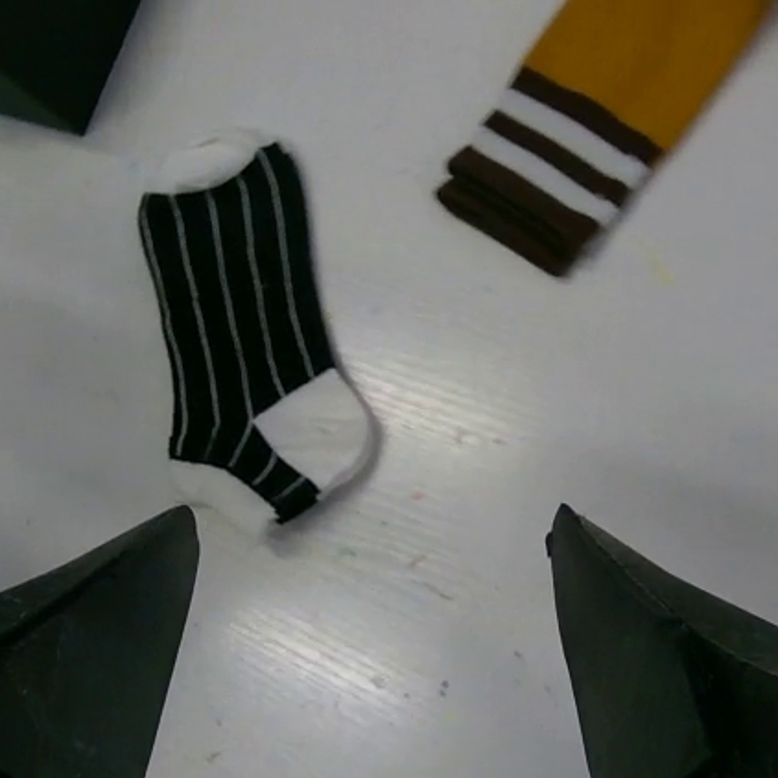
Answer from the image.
Want the striped cuff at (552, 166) farther from the image centre? Push it from which side, right or left?
A) right
B) left

B

Which direction, left or right, would a camera pan that heads toward the striped cuff?
A) right
B) left

A

Which side of the short black-and-white striped sock at (273, 428) is its near side to the gripper, right or left, as the camera sees it?
A) left
B) right

B

